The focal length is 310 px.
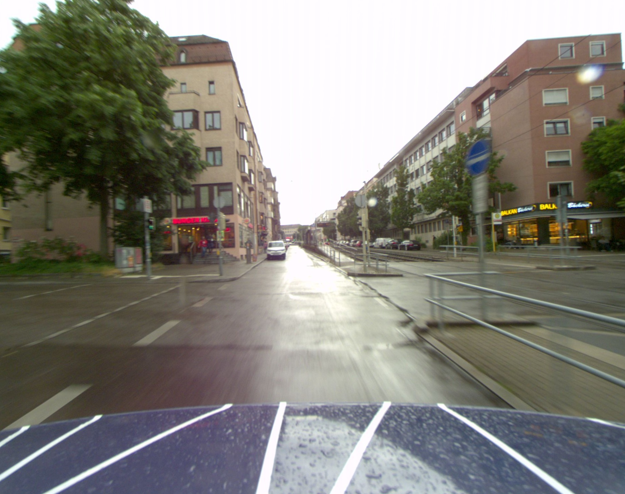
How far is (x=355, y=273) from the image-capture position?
14.1 m

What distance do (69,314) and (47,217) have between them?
22.4 meters

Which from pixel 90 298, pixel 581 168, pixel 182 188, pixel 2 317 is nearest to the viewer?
pixel 2 317

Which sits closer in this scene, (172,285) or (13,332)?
(13,332)

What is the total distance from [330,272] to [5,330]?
12424 millimetres

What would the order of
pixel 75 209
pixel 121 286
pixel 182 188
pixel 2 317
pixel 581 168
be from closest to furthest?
pixel 2 317, pixel 121 286, pixel 182 188, pixel 75 209, pixel 581 168

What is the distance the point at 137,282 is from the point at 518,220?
35502 mm

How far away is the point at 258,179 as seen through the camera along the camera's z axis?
44.7 m

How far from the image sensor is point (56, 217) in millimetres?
22696

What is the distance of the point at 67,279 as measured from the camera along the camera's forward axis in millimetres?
13672

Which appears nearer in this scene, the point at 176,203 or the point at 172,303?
the point at 172,303

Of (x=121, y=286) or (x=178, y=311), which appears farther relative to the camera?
(x=121, y=286)

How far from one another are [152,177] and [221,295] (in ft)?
34.5

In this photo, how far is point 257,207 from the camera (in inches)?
1630

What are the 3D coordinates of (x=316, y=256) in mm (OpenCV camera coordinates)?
(189, 967, 30047)

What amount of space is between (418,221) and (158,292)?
5174cm

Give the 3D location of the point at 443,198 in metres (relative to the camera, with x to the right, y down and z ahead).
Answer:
(12.92, -4.90, 32.65)

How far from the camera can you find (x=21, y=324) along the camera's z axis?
20.6 feet

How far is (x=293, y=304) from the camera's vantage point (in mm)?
8494

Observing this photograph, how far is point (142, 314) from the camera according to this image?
7242mm

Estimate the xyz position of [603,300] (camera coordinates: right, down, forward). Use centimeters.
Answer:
(701, 131, 826)

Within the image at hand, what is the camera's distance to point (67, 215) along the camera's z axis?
22755 mm

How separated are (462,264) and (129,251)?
728 inches
